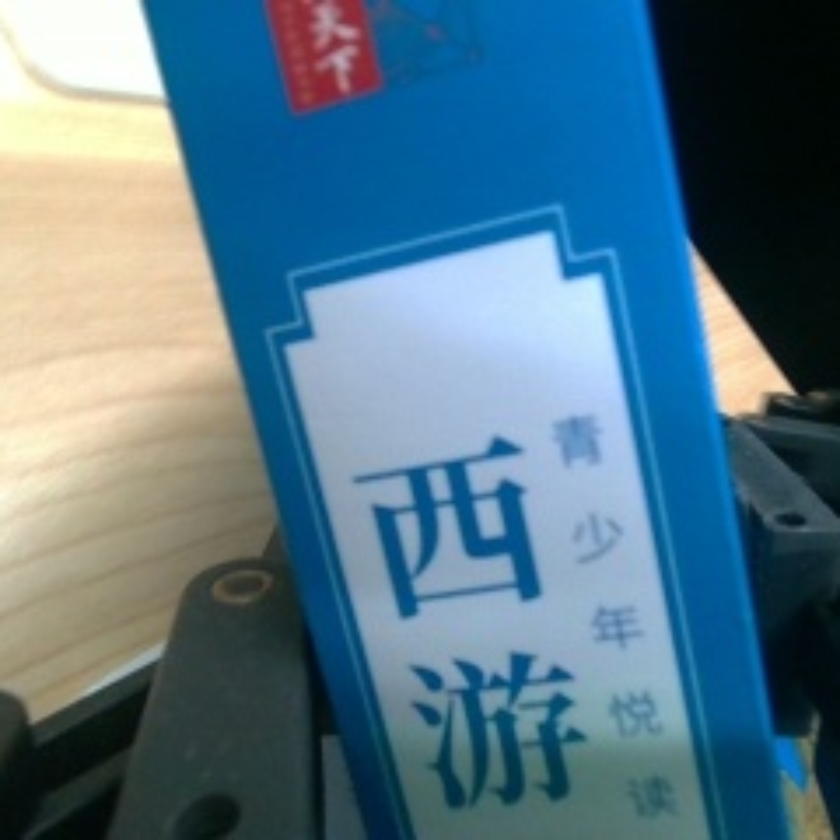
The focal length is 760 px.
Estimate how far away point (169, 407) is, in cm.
18.0
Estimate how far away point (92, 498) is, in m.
0.158
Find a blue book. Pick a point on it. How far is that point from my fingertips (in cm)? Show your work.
Where the fingertips would meet: pixel (517, 470), depth ≈ 11.4 cm
Blue book: pixel (421, 138), depth ≈ 5.3 cm
Ahead = object depth - fingertip depth = 5.3 - 11.4 = -6.1 cm
Right of the fingertips ≈ -1.2 cm
Down from the fingertips ≈ -2.7 cm
Total distance = √(ahead² + right² + down²) = √((-6.1)² + (-1.2)² + (-2.7)²) = 6.8 cm
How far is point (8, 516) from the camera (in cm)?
14.5
